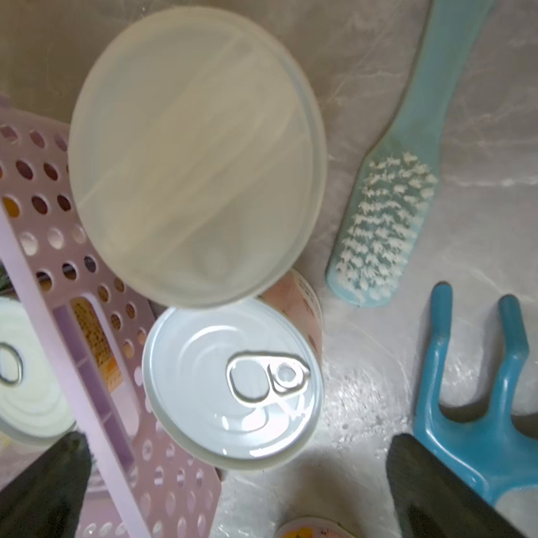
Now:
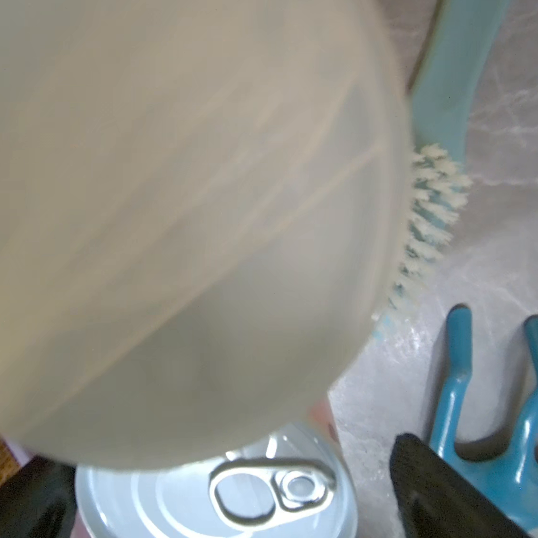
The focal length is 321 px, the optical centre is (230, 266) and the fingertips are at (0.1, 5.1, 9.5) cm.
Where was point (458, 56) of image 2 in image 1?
[431, 90]
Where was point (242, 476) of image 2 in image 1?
[249, 363]
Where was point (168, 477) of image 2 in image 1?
[204, 353]
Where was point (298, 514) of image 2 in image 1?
[284, 397]
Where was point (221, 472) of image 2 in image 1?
[235, 358]
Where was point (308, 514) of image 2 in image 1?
[290, 397]
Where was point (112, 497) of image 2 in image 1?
[163, 359]
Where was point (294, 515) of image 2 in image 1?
[281, 397]
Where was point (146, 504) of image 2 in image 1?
[183, 374]
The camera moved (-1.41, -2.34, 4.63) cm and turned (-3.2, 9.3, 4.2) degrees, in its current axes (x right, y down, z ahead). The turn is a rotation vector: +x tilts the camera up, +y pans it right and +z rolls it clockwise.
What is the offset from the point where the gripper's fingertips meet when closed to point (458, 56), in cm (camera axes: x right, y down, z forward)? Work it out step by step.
Same point in image 1: (431, 90)
Lens distortion: small
With the camera's turn undone = (431, 90) rotated by (3.2, -9.3, -4.2) degrees = (357, 69)
Disparity in x = 357 − 458 = -101 px
Pixels from centre = 357 − 230 = 127 px
Depth = (focal length × move right − pixels from centre × move ahead) ÷ disparity = (321 × (-1.41) − 127 × 4.63) ÷ (-101) = (-452.61 − 588.01) ÷ (-101) = -1040.62 ÷ (-101) = 10.3 cm
Right of the camera ≈ 7.3 cm
Down from the camera ≈ -6.3 cm
From the fingertips = (right, down, depth) − fingertips = (7.3, -6.3, 10.3) − (0.1, 5.1, 9.5) = (7.2, -11.4, 0.8) cm
Is that point where the fingertips would close? no
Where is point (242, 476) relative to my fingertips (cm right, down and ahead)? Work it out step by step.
Same point in image 1: (249, 363)
Lens distortion: small
With the camera's turn undone = (249, 363) rotated by (3.2, -9.3, -4.2) degrees = (203, 344)
Disparity in y = 344 − 476 = -132 px
Pixels from centre = 344 − 266 = 78 px
Depth = (focal length × move down − pixels from centre × move ahead) ÷ disparity = (321 × (-2.34) − 78 × 4.63) ÷ (-132) = (-751.14 − 361.14) ÷ (-132) = -1112.28 ÷ (-132) = 8.4 cm
Right of the camera ≈ 0.3 cm
Down from the camera ≈ 5.1 cm
From the fingertips = (right, down, depth) − fingertips = (0.3, 5.1, 8.4) − (0.1, 5.1, 9.5) = (0.2, 0.0, -1.1) cm
Is that point where the fingertips would close? yes
